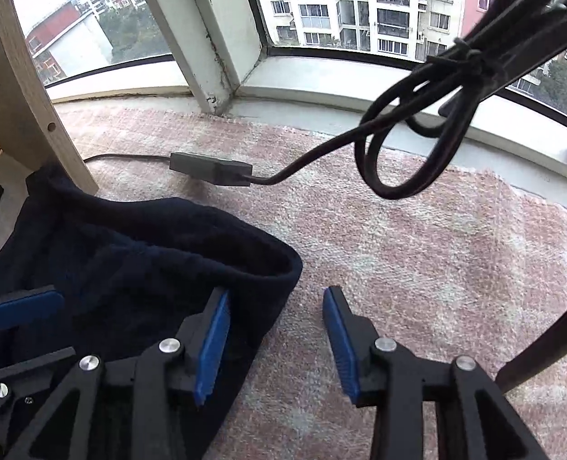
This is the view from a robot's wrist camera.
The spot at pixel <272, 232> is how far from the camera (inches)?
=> 6.2
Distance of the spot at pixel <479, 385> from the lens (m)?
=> 0.062
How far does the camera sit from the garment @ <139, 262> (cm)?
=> 14.7
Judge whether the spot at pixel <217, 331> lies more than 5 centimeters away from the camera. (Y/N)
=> Y
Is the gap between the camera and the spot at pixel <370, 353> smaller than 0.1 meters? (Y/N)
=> Y
